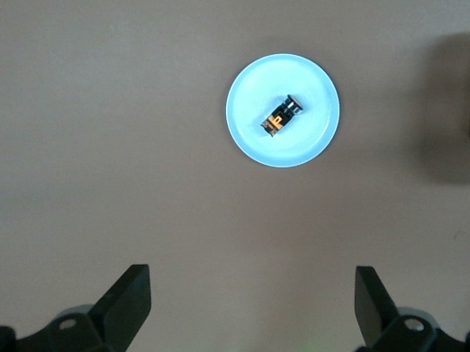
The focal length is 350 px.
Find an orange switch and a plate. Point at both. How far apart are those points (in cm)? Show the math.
Orange switch: at (283, 114), depth: about 55.1 cm
Plate: at (253, 139), depth: about 59.5 cm
Offset across the image: about 6.2 cm
Depth offset = 59.5 - 55.1 = 4.4 cm
Straight-line distance = sqrt(offset across the image^2 + depth offset^2) = sqrt(6.2^2 + 4.4^2) = 7.6 cm
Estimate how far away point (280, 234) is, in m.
0.636
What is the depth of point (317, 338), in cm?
68.5
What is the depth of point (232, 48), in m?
0.566
